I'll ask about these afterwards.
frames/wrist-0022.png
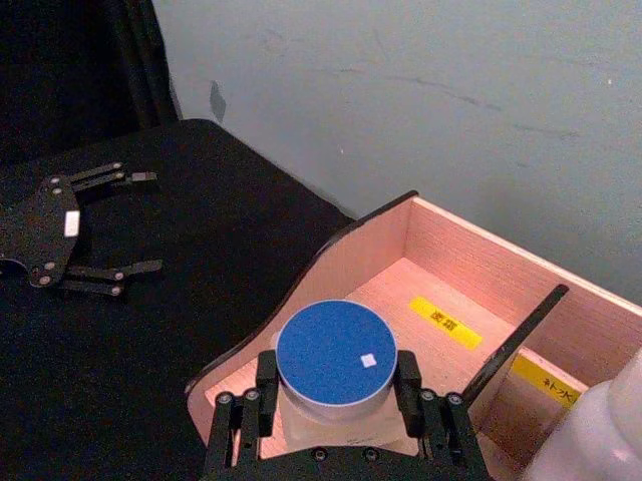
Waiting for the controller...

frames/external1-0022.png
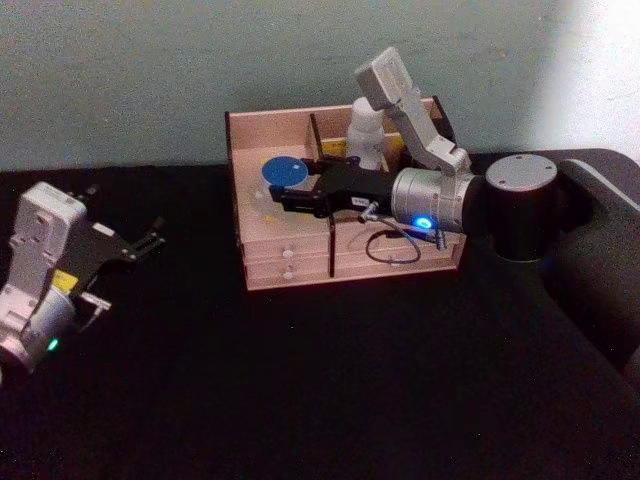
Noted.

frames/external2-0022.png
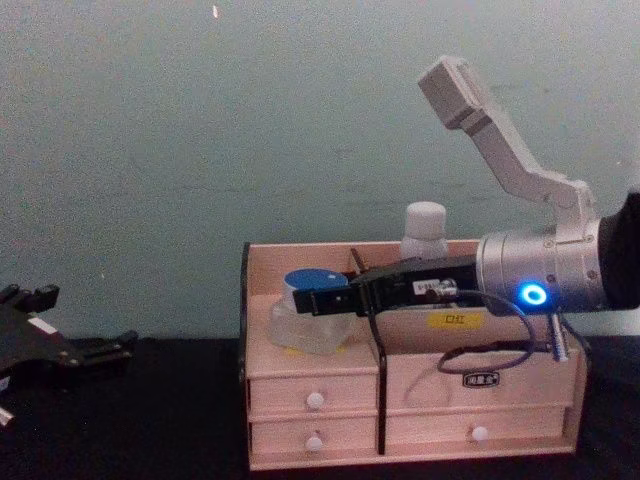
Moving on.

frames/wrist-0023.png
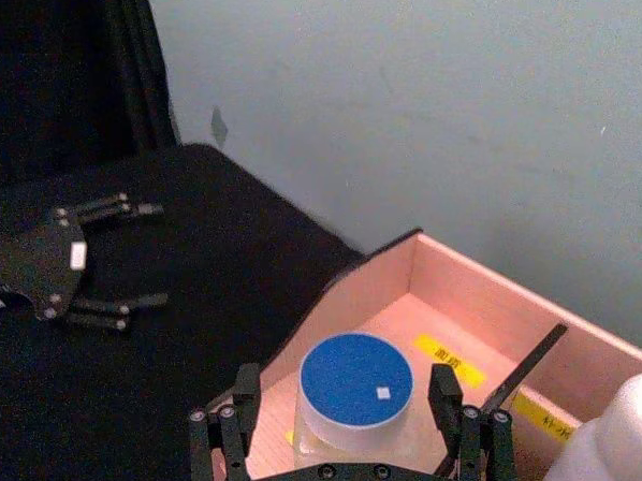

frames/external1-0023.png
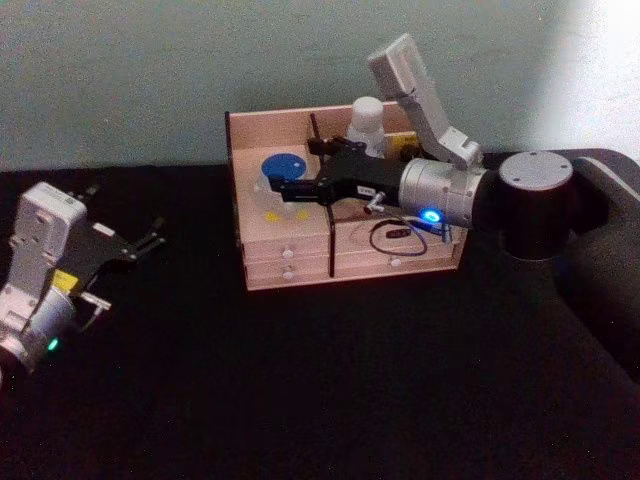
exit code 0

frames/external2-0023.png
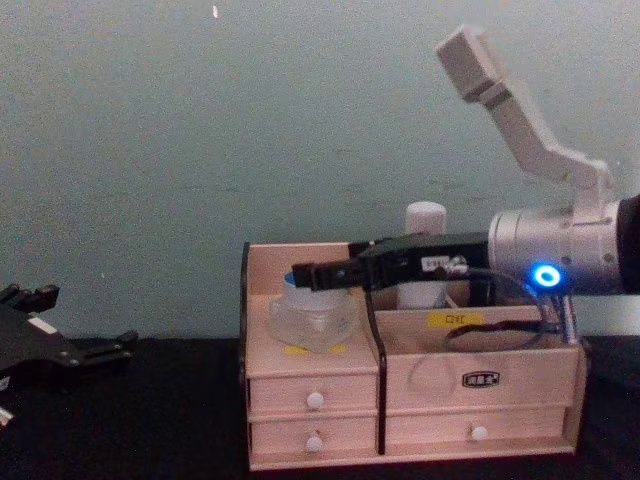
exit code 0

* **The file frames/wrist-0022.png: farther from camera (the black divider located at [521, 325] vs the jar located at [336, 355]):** black divider
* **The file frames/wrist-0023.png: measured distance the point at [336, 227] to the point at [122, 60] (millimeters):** 537
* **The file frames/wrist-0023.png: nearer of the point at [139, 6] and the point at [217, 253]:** point at [217, 253]
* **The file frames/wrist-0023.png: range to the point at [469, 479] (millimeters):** 114
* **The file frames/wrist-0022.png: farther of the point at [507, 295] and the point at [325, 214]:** point at [325, 214]
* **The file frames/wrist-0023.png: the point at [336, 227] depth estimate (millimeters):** 539
